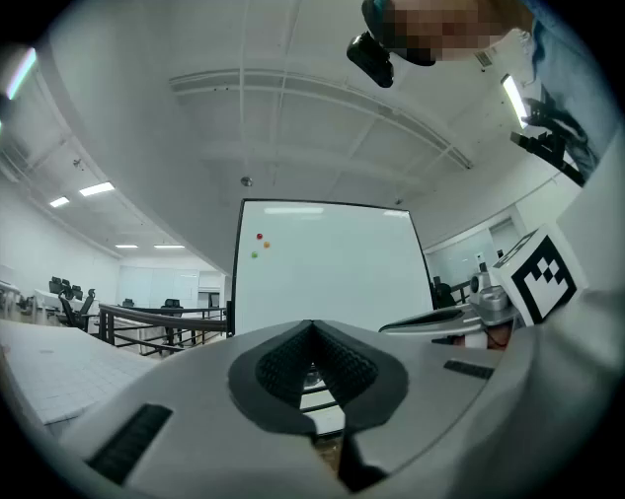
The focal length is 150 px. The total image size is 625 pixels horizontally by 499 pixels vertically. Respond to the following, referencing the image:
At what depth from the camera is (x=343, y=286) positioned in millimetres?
734

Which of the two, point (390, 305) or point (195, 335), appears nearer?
point (390, 305)

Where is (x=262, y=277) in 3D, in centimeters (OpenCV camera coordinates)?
(-23.7, 13.3, 67.4)

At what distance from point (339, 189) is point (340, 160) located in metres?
0.794

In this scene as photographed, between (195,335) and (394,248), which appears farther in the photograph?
(195,335)

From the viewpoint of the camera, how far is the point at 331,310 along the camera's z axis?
683mm

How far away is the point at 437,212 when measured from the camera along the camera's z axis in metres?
3.296

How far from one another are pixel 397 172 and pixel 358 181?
904 mm

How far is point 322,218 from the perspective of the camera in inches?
33.36

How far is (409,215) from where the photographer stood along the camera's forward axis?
1.019m

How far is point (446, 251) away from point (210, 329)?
558.8 centimetres

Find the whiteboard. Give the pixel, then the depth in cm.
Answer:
(321, 264), 75.1 cm

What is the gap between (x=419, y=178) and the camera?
2.976 metres

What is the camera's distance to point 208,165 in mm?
2212

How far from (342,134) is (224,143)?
6.399 feet

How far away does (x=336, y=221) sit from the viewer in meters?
0.858

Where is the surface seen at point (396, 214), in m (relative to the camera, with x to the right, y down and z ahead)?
(0.611, -0.257, 0.988)

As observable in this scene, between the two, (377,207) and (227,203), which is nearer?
(377,207)
